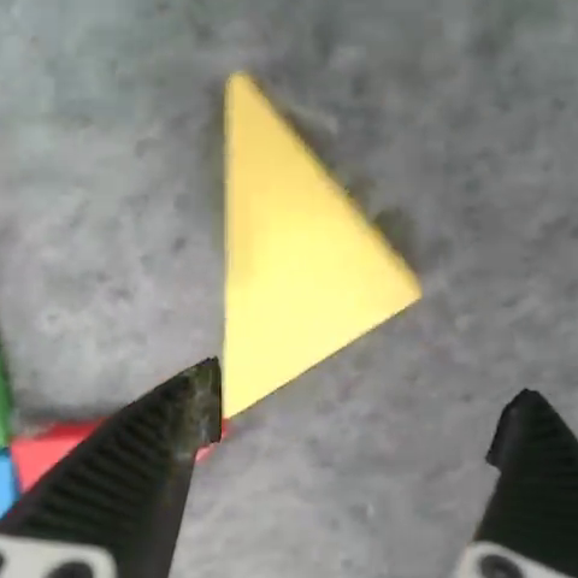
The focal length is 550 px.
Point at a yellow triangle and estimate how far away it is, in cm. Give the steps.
Location: (316, 277)
Opposite edges: (226, 245), (389, 247)
Span in pixels = sqrt((389 - 226)^2 + (247 - 245)^2) = 163 px
Real span ≈ 4.1 cm
Depth = focal length * real span / span in pixels = 550 * 4.1 / 163 = 13.8 cm
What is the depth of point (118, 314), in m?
0.16
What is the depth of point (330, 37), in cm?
12.3
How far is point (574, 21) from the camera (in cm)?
11.6
